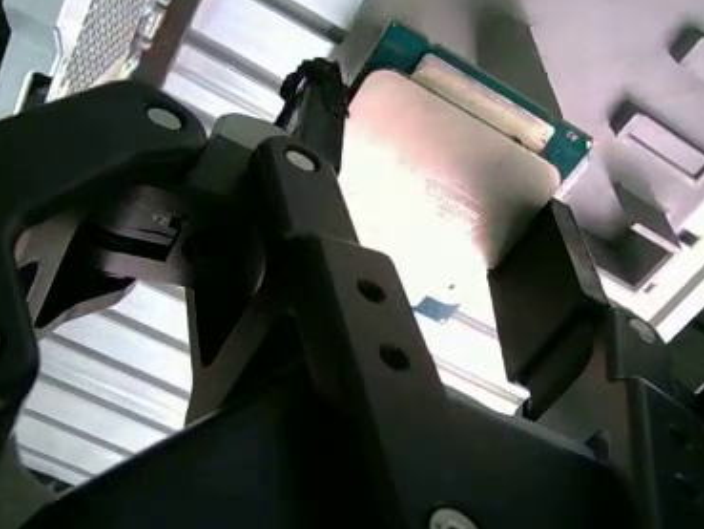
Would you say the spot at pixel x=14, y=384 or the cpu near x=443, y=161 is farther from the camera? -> cpu near x=443, y=161
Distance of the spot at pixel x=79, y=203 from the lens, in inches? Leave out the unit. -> 3.6
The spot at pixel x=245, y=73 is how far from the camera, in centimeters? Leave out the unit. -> 40.1
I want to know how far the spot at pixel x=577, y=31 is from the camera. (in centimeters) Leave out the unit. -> 36.8
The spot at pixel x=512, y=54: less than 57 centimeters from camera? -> Yes
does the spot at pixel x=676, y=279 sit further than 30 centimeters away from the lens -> Yes
